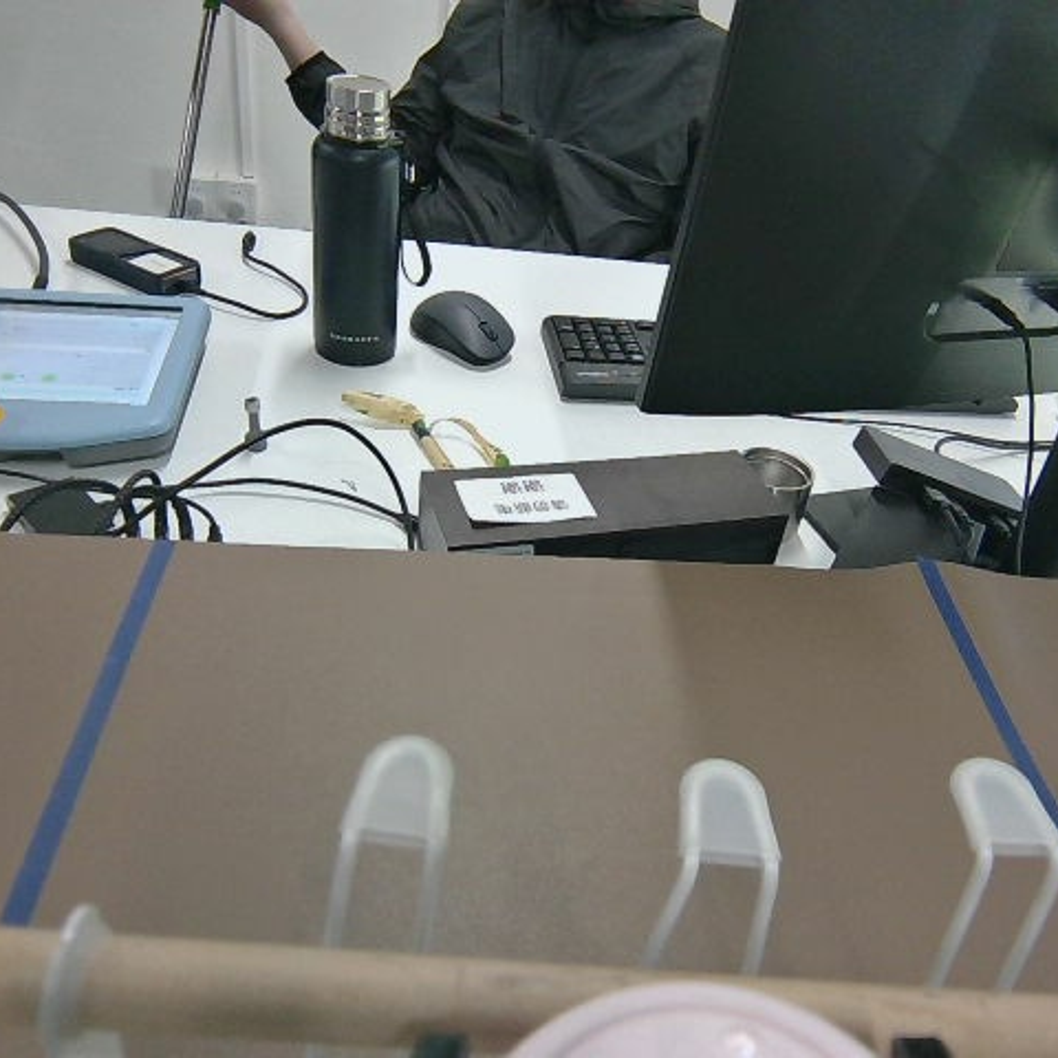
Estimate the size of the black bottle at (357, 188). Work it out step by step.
Physical size ≈ 22.8 cm
Endpoints: (357, 76), (357, 364)
Size in pixels = 364 - 76 = 288 px
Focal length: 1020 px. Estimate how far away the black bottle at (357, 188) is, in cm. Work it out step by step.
Distance from the camera = focal length · physical size / size in pixels = 1020 · 22.8 / 288 = 80.8 cm
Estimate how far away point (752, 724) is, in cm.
45.4
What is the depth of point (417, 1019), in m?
0.168
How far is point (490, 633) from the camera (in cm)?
47.8
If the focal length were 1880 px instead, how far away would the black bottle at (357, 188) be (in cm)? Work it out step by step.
Distance from the camera = focal length · physical size / size in pixels = 1880 · 22.8 / 288 = 148.8 cm
